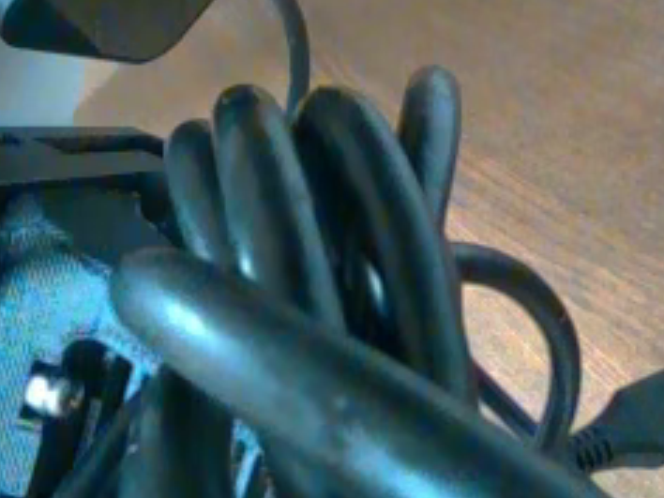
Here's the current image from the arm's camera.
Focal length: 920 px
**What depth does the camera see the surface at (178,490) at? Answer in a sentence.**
The camera is separated from the surface at (178,490) by 0.071 meters.

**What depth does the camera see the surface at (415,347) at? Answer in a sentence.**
The camera is separated from the surface at (415,347) by 0.085 meters.

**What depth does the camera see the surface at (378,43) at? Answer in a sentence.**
The camera is separated from the surface at (378,43) by 0.657 meters.

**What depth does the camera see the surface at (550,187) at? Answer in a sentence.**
The camera is separated from the surface at (550,187) by 0.459 meters.

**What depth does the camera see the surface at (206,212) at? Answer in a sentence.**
The camera is separated from the surface at (206,212) by 0.093 meters.

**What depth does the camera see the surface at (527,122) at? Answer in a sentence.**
The camera is separated from the surface at (527,122) by 0.500 meters.

